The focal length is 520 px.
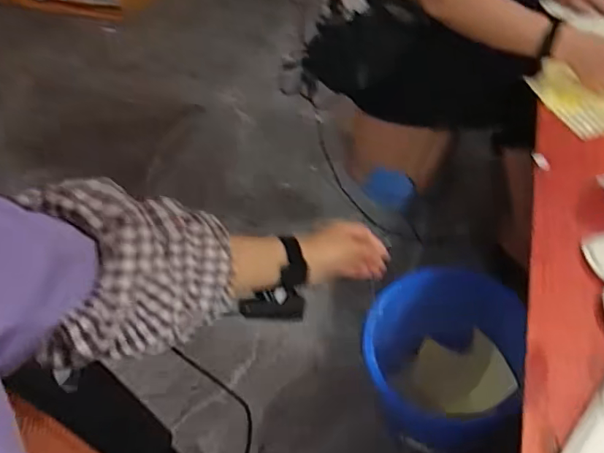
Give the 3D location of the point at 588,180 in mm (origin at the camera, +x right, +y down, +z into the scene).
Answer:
(404, -65, 674)

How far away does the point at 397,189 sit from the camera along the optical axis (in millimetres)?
1336

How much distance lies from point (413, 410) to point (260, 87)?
128.9cm

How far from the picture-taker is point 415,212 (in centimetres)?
148.6

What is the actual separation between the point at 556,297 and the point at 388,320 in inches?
15.54

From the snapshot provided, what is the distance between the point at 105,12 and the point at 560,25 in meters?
1.777

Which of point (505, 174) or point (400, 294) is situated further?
point (505, 174)

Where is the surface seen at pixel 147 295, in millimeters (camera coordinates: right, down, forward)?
(-105, 49, 388)

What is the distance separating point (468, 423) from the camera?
808mm

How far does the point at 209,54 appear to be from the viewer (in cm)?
192.3

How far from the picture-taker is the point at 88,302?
359 millimetres

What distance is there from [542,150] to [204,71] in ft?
4.590

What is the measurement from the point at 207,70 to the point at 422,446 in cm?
146.5

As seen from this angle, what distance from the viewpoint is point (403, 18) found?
1.024 meters

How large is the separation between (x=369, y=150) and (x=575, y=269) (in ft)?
3.986

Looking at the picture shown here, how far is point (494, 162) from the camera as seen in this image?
1475 millimetres

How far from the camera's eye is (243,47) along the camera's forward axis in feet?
6.287

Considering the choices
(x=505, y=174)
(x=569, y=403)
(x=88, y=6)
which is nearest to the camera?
(x=569, y=403)

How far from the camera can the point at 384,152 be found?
1.750 metres

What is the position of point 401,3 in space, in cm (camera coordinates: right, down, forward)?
(20.0, -44.3, 101.6)

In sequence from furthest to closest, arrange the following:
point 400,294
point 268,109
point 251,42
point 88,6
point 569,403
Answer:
point 88,6 > point 251,42 > point 268,109 > point 400,294 > point 569,403

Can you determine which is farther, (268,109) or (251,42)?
(251,42)

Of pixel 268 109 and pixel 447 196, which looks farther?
pixel 268 109
